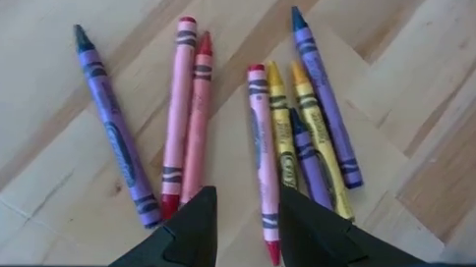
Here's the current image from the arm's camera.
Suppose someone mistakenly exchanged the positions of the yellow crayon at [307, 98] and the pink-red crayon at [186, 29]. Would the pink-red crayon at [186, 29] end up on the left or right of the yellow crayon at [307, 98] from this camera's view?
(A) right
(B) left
A
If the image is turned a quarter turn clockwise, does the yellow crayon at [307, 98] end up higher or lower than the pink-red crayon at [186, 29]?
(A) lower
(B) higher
A
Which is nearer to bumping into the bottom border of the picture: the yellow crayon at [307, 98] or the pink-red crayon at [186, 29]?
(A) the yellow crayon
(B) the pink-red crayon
A
